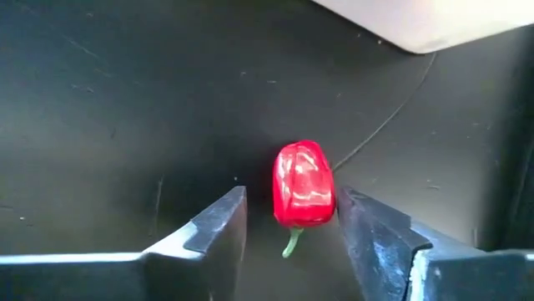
To point right at the red pepper located at [304, 195], I need to shift 0.3 cm to the right and 0.0 cm up.
With the gripper as reference, the bin located at [416, 21] sits to the right.
Counting only the direction the gripper points, the bin located at [416, 21] is ahead of the jaw tips by 2.7 cm.
